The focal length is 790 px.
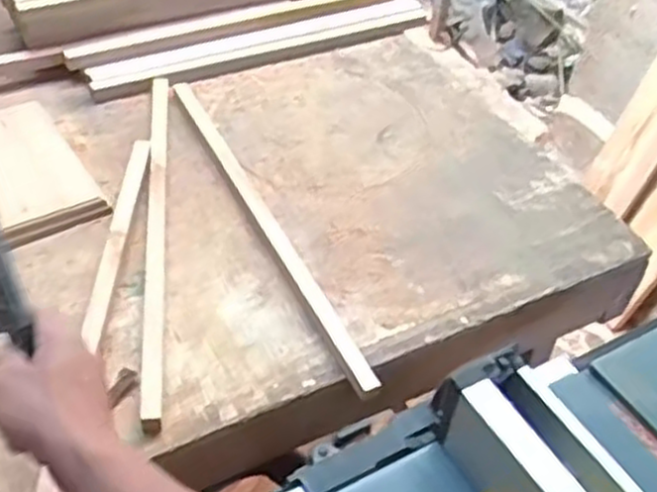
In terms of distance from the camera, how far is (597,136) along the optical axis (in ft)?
7.352

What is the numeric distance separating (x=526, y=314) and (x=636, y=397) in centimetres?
14.4

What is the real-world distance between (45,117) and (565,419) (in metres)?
0.692

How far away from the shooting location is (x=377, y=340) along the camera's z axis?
29.29 inches

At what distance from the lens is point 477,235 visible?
870 mm

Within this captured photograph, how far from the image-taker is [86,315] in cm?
72.4

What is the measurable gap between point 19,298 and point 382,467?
0.315m

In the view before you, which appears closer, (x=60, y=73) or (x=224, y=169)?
(x=224, y=169)

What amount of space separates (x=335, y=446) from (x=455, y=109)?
55.5 centimetres

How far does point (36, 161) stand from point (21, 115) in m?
0.097

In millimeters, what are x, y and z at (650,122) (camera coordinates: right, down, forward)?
(737, -284, 1827)

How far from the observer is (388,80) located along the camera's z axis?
3.545ft

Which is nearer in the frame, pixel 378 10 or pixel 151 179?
pixel 151 179

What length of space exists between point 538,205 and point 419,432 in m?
0.368

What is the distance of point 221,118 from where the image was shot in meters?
0.991

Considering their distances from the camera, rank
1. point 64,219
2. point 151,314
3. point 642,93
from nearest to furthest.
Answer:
point 151,314 < point 64,219 < point 642,93

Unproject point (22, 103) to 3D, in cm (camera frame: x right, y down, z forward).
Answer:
(-37.7, -17.6, 96.3)

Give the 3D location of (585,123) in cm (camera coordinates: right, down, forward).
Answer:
(74.4, -35.6, 231.0)

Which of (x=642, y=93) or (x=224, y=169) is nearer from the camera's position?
(x=224, y=169)

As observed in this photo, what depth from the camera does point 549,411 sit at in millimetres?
620

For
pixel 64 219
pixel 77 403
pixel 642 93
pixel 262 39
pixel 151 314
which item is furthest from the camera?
pixel 642 93

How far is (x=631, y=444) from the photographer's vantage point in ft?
2.225

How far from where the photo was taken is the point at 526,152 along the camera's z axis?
991 millimetres
